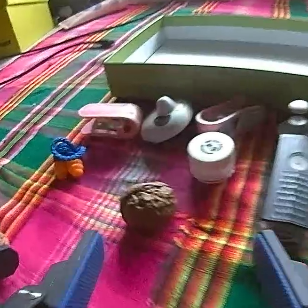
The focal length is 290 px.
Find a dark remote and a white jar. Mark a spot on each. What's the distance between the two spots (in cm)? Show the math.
Dark remote: at (292, 182), depth: about 13.6 cm
White jar: at (211, 153), depth: about 16.4 cm
Gap in the image plane: about 4.1 cm
Depth gap = 16.4 - 13.6 = 2.8 cm
Straight-line distance = sqrt(gap in the image plane^2 + depth gap^2) = sqrt(4.1^2 + 2.8^2) = 5.0 cm
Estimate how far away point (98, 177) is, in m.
0.19
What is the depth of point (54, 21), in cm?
55.1
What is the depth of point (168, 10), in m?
0.48
